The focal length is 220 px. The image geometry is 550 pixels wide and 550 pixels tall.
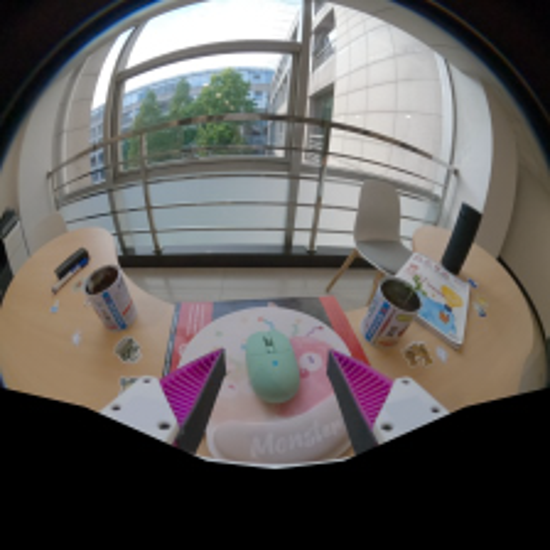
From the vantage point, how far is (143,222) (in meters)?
1.51

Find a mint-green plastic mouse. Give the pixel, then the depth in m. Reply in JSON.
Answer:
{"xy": [271, 367], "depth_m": 0.216}

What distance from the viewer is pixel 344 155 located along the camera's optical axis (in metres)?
1.33

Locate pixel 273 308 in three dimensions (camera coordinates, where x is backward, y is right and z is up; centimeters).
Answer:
(-33.7, -0.3, -5.3)

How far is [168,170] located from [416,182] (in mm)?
2090

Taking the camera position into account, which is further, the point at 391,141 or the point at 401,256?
the point at 391,141

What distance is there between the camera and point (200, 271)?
1665 millimetres

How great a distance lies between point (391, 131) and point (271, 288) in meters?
1.63

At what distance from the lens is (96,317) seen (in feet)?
0.92

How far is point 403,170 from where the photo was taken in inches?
54.70

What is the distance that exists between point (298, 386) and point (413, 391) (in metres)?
0.15

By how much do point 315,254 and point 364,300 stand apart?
53.6 cm

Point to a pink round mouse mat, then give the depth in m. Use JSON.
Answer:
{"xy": [271, 413], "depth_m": 0.198}

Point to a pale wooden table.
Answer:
[50, 344]

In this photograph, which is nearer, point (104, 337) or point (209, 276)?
point (104, 337)

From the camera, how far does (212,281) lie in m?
1.58

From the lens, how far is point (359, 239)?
1.19 meters

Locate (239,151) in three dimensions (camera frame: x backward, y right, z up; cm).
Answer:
(-130.8, -25.1, 85.9)

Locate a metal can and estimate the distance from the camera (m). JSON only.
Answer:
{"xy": [391, 310], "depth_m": 0.249}

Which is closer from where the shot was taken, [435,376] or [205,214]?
[435,376]

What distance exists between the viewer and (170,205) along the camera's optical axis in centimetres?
142.5
